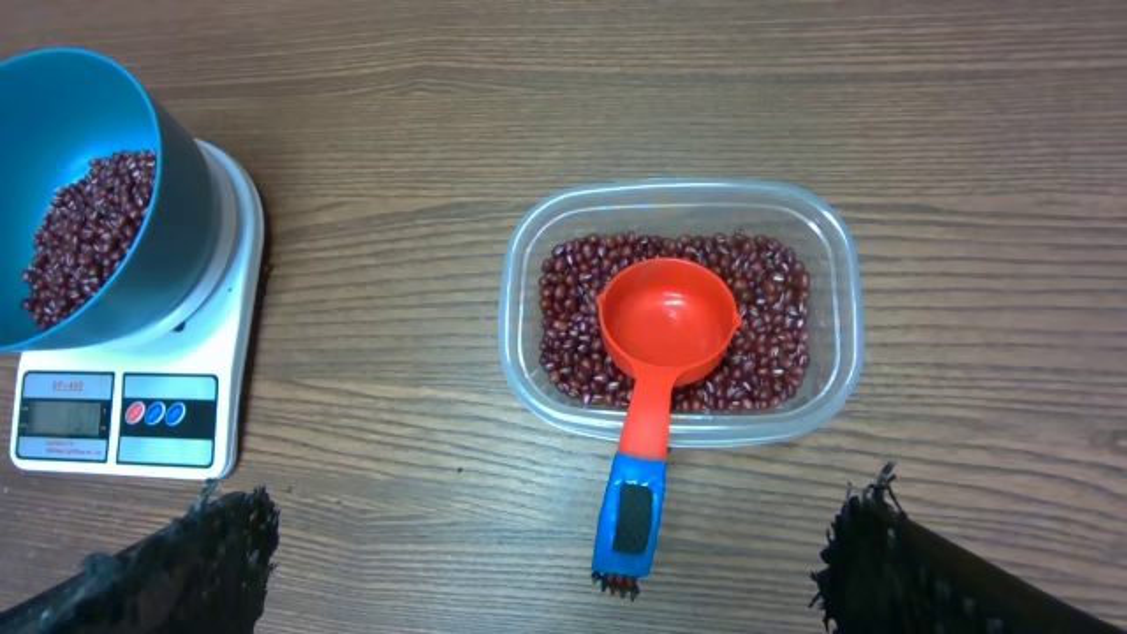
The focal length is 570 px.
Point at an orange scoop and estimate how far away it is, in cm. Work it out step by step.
Position in the image: (666, 302)
Edge pixels: (600, 325), (697, 379)
Size in the image = √((697 − 600)² + (379 − 325)²) = 111 px
Actual size ≈ 5.3 cm
Distance from the camera = focal length × actual size ÷ size in the image = 570 × 5.3 ÷ 111 = 27.2 cm
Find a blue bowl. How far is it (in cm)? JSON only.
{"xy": [80, 113], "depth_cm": 34.6}
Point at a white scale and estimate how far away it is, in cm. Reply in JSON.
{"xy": [127, 402], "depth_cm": 35.4}
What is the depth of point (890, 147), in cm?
33.4
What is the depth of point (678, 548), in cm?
30.4
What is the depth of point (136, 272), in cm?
28.2
